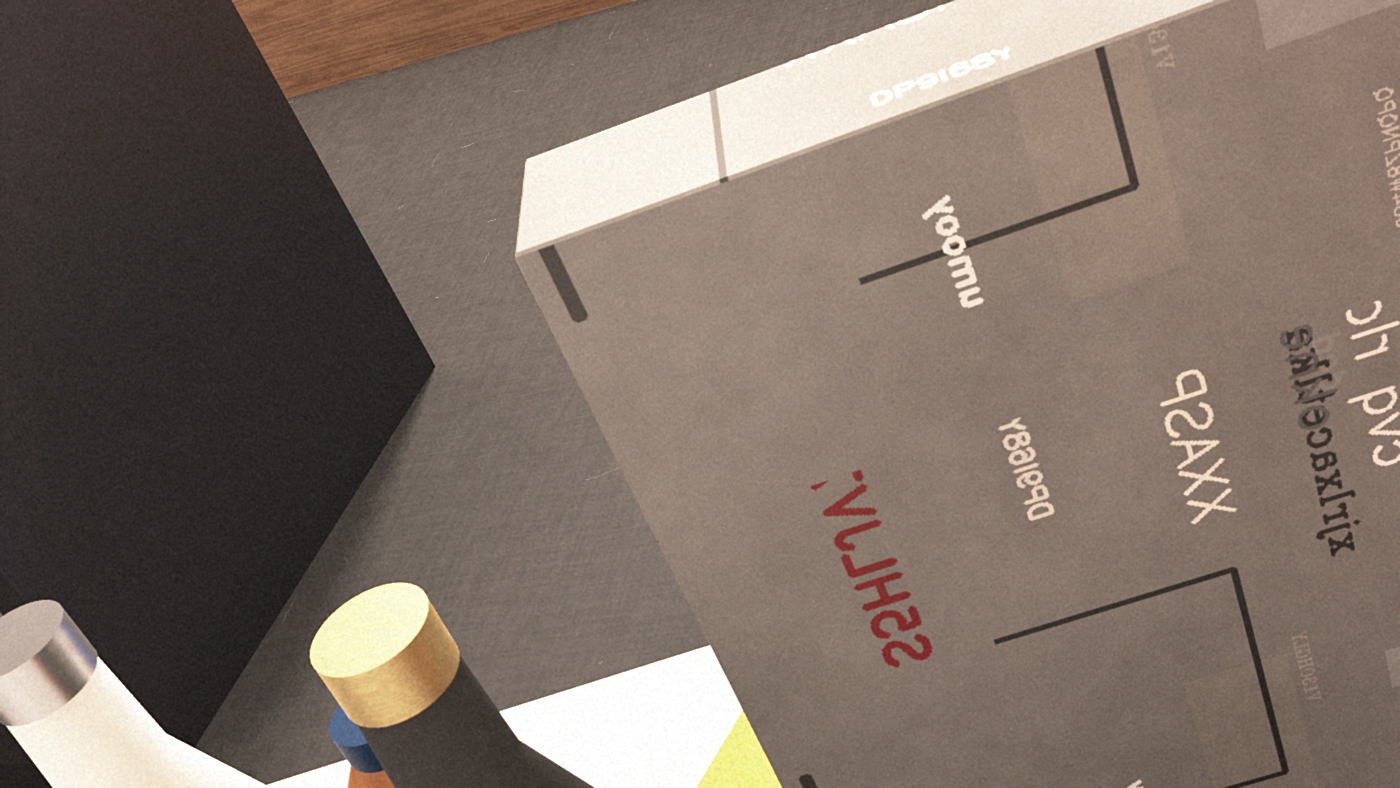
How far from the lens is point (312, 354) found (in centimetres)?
88.5

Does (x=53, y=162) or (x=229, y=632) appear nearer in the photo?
(x=53, y=162)

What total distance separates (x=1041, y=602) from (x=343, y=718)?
0.244 metres

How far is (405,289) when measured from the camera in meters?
1.090

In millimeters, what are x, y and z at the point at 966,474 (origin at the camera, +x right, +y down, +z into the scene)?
(65, 20, 405)

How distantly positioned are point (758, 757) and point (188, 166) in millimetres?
429

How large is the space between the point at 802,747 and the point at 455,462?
1.541 feet

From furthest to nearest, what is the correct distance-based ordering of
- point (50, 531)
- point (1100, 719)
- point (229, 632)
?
point (229, 632) → point (50, 531) → point (1100, 719)

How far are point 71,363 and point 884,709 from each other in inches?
17.57

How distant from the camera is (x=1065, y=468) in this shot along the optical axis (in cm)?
40.5

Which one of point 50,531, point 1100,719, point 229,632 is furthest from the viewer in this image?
point 229,632

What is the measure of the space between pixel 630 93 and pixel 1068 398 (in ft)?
2.846

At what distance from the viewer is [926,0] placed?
1159 millimetres

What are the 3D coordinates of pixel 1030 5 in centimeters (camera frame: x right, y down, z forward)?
(7.4, -8.7, 37.3)

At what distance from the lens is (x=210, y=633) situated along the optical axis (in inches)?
31.11

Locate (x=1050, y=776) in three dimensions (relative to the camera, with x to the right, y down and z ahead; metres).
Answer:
(0.098, 0.107, 0.464)

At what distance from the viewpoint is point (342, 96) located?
1460mm

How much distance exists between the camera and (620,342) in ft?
1.248

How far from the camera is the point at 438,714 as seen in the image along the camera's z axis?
384 millimetres

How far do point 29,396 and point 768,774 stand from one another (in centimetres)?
36.2

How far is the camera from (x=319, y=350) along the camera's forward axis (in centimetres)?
89.1

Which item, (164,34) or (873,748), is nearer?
(873,748)
